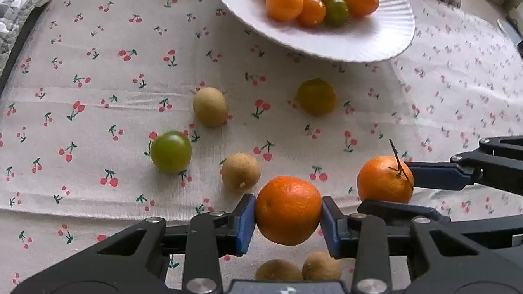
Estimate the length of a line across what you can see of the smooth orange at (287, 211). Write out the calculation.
Real size ≈ 3.6 cm
Endpoints: (285, 245), (291, 176)
Size in pixels = sqrt((291 - 285)^2 + (245 - 176)^2) = 69 px
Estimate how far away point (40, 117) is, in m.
0.172
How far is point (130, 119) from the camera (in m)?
0.194
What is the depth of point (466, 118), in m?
0.294
